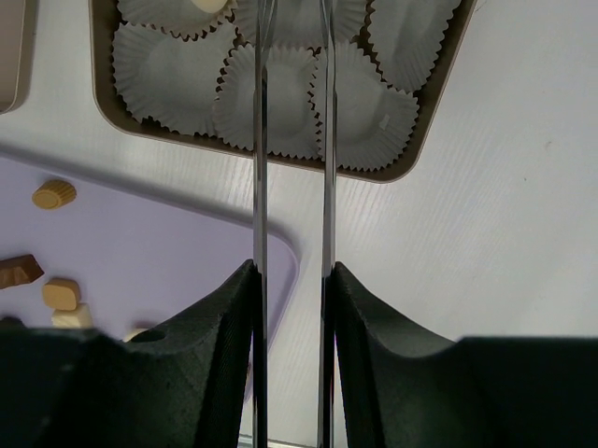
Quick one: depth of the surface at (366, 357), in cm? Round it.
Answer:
8
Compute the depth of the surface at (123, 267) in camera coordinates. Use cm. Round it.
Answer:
31
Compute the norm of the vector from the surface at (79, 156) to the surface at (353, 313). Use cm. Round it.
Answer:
25
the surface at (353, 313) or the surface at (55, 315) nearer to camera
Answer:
surface at (353, 313)
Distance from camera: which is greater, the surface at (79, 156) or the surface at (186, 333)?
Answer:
surface at (79, 156)
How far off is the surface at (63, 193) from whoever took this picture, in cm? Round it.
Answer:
26
